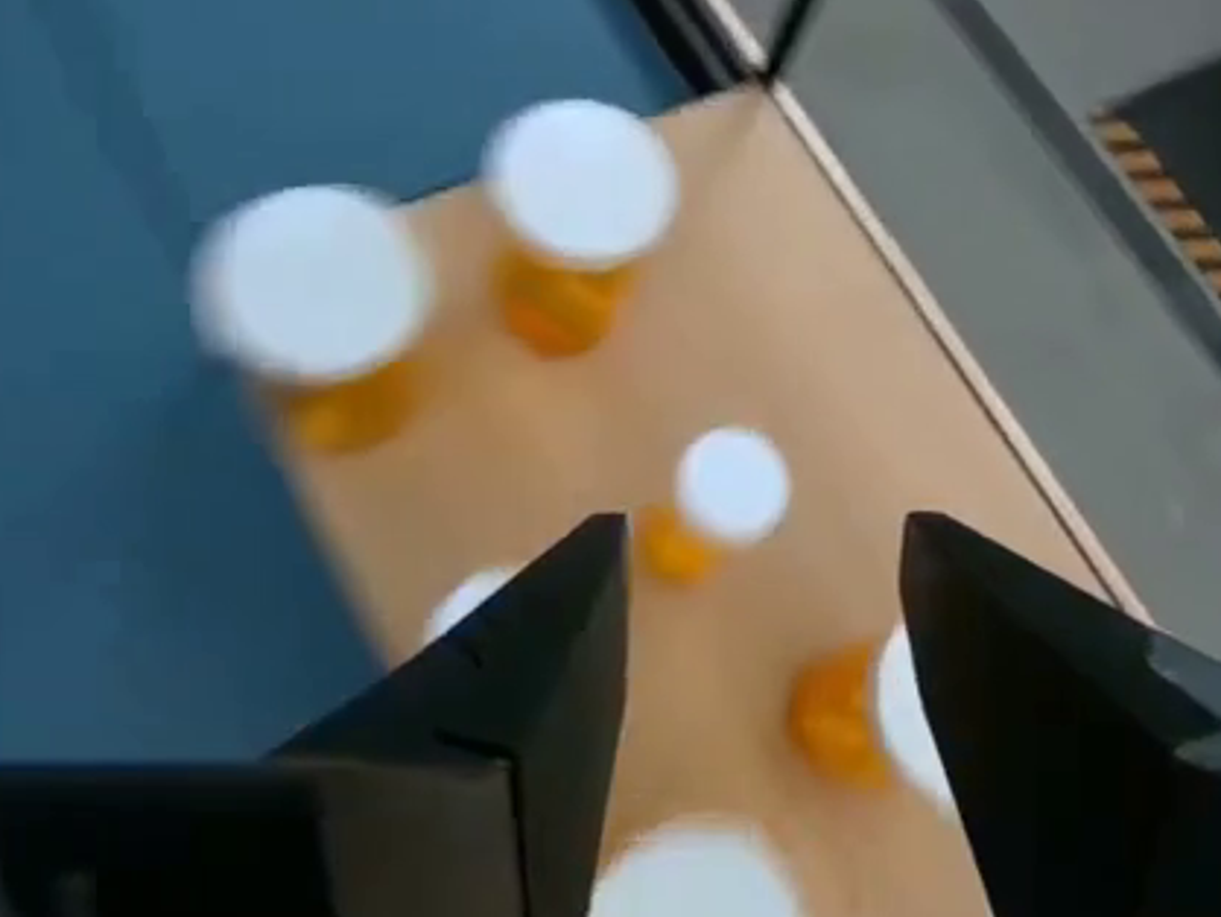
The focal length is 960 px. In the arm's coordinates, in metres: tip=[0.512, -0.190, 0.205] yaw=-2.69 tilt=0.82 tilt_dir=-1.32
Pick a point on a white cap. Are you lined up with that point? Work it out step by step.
White cap: at (311, 267)
Going straight down, the gripper lands at: (598, 738)
Gap right in the image ≈ -0.078 m
Gap up in the image ≈ 0.084 m
Image right, in the arm's axes = (cos(yaw), sin(yaw)) = (cos(-2.69), sin(-2.69)) = (-0.900, -0.436)
Image up, in the arm's axes = (-sin(yaw), cos(yaw)) = (0.436, -0.900)
Move = gap right · image right + gap up · image up = -0.078 · (-0.900, -0.436) + 0.084 · (0.436, -0.900) = (0.107, -0.042) m
New position = tip + move = (0.512, -0.190) + (0.107, -0.042) = (0.619, -0.232) m
Distance to move = √(0.107² + (-0.042)²) = 0.115 m
Lined up (within 0.02 m)? 0.115 ≥ 0.02, so no
